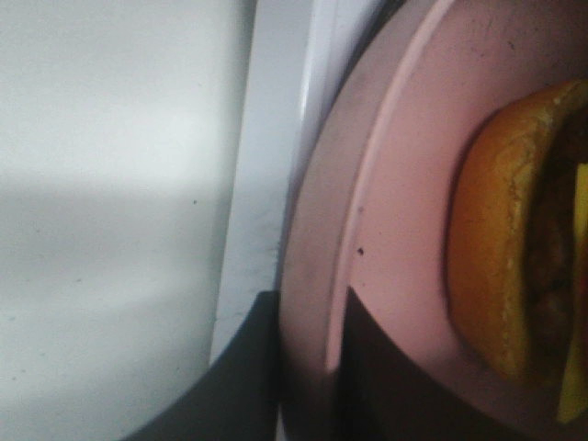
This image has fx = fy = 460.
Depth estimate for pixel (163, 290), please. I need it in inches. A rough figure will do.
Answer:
It's 6 inches away.
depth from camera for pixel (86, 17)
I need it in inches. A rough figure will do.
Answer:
Estimated at 5 inches.
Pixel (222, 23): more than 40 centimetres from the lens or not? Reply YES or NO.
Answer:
NO
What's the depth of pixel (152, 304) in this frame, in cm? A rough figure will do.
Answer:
Its depth is about 15 centimetres.
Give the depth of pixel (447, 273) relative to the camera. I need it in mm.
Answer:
Looks like 157 millimetres.
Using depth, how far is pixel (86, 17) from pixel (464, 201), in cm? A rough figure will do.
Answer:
It comes to 13 centimetres.
